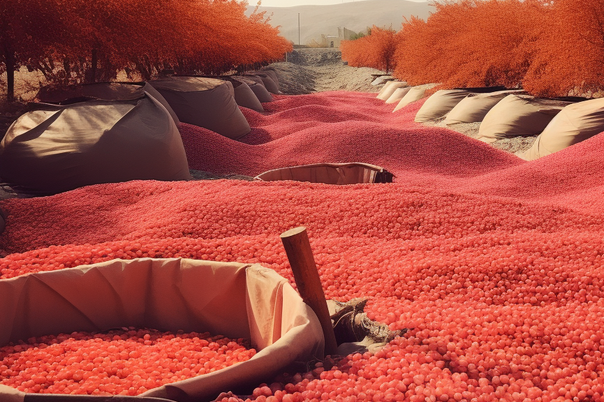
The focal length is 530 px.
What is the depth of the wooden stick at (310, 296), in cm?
114.9
